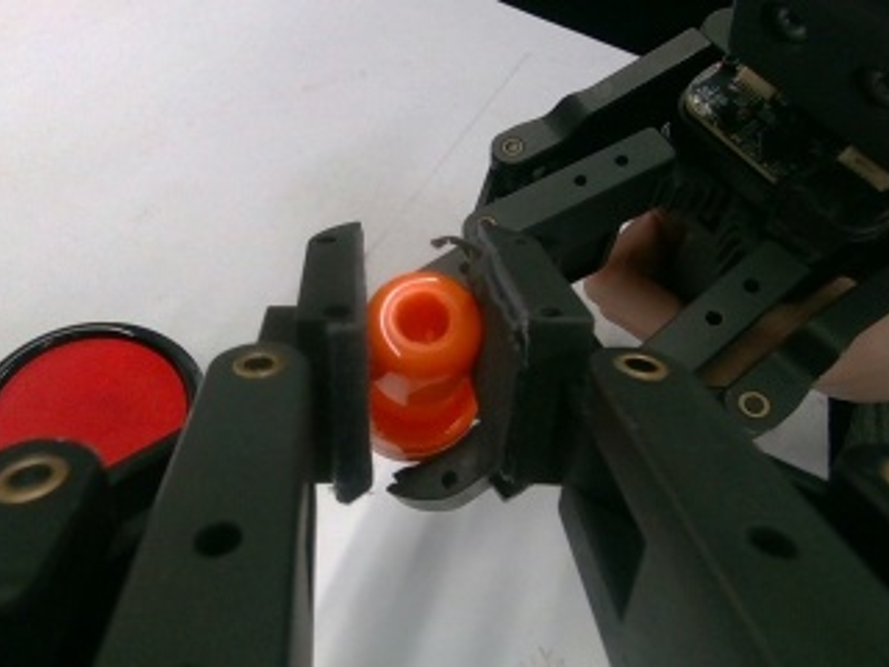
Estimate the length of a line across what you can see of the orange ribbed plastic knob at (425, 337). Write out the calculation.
Real size ~ 3.1 cm
Edge pixels: (425, 273), (425, 457)
Size in the image = 457 - 273 = 184 px
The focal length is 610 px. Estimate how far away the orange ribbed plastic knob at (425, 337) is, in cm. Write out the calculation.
Distance from the camera = focal length * real size / size in the image = 610 * 3.1 / 184 = 10.3 cm
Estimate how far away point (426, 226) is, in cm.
27.4
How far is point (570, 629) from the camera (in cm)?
17.7
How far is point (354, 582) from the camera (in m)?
0.17
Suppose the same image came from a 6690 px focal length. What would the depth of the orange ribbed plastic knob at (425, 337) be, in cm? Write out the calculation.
Distance from the camera = focal length * real size / size in the image = 6690 * 3.1 / 184 = 112.7 cm
